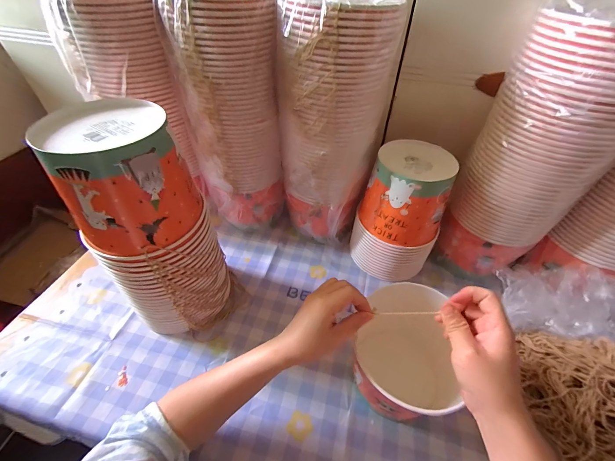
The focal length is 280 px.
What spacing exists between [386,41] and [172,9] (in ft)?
0.917

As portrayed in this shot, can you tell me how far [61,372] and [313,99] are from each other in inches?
22.33

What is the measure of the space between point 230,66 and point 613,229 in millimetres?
621

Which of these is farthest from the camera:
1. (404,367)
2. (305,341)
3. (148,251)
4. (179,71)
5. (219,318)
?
(219,318)

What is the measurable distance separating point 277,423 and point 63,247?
907 mm

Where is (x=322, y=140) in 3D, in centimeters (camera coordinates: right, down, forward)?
(2.4, -14.1, 43.9)

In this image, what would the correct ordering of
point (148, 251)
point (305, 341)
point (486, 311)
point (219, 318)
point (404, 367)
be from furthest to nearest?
point (219, 318) → point (404, 367) → point (148, 251) → point (305, 341) → point (486, 311)

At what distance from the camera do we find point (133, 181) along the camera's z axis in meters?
0.296

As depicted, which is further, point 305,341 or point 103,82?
point 103,82

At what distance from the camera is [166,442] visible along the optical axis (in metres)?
0.309

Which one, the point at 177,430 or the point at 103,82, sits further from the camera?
the point at 103,82

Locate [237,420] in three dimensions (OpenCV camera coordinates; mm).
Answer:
(-99, 272, 400)

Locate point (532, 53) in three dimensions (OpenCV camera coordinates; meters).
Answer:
(0.279, -0.220, 0.348)

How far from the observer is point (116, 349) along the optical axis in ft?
1.529

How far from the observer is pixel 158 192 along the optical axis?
31.9cm

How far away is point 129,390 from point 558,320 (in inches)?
27.84

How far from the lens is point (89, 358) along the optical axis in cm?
45.6

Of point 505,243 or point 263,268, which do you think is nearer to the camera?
point 505,243

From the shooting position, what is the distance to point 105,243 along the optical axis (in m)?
0.333

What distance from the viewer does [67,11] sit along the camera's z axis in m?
0.379

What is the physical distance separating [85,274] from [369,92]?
633mm

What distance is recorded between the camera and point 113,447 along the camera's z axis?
29.4cm

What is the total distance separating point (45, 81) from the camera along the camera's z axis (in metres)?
0.835
